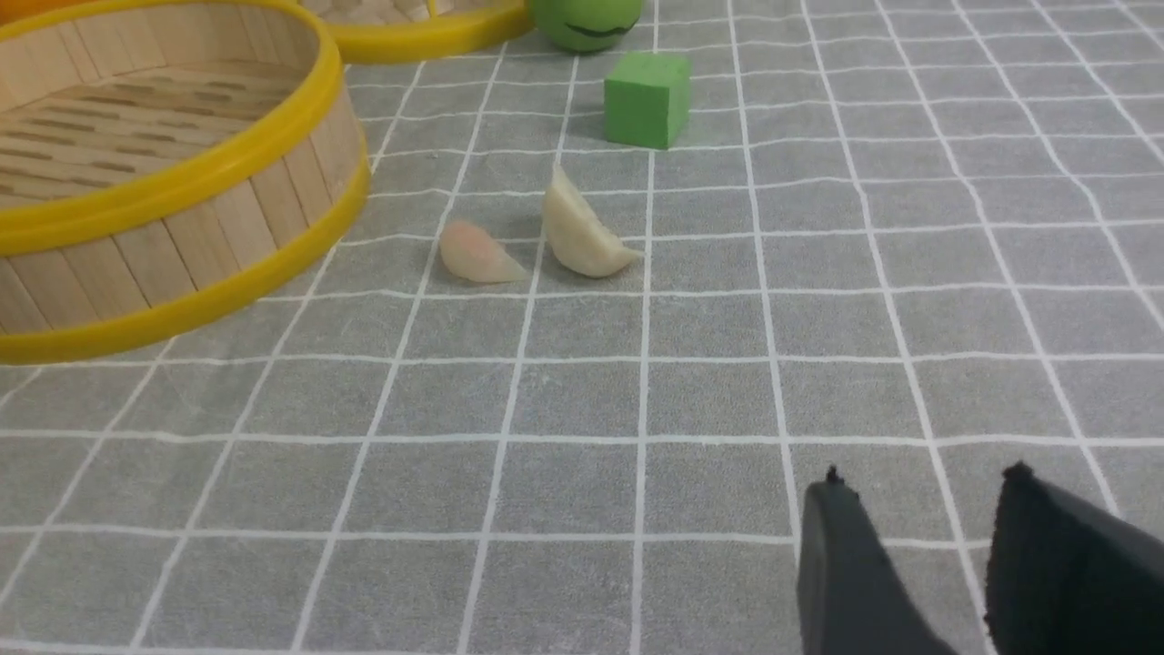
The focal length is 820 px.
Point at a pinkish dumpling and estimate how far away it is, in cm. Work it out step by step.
Position in the image: (478, 253)
Opposite edges: (443, 229), (502, 282)
Apparent size = sqrt((502 - 443)^2 + (282 - 229)^2) = 79 px
Physical size ≈ 3.5 cm
Depth = focal length * physical size / apparent size = 820 * 3.5 / 79 = 36.3 cm
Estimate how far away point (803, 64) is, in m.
0.50
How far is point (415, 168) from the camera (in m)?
0.43
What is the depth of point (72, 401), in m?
0.32
